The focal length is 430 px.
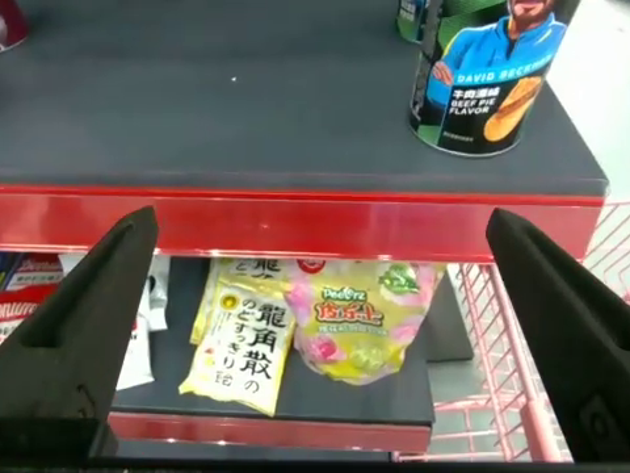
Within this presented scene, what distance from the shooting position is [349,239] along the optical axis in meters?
0.239

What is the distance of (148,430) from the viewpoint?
1.862ft

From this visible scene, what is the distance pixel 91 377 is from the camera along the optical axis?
0.080 metres

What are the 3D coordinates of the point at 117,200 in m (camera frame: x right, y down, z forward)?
(-0.108, -0.020, 0.229)

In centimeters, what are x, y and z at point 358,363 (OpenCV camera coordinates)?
(5.4, 15.9, 54.7)

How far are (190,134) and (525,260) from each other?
0.205 metres

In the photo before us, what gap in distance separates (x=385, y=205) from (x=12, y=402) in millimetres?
191

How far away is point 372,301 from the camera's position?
0.484 metres

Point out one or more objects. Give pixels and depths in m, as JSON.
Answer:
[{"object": "green-and-pink packet", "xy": [361, 322], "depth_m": 0.504}, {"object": "man", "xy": [486, 79], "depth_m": 0.210}, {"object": "yellow packet", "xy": [248, 329], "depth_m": 0.599}]

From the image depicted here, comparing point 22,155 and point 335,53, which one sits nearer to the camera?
point 22,155

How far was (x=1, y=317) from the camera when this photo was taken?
589 mm

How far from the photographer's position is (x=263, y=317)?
0.612m

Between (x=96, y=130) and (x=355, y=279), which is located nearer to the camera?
(x=96, y=130)

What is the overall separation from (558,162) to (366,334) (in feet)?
1.059

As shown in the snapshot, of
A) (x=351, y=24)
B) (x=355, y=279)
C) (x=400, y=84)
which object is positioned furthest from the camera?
(x=355, y=279)

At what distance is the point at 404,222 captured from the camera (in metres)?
0.235

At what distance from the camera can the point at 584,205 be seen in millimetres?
228

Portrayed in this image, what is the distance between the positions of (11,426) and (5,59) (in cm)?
37.5
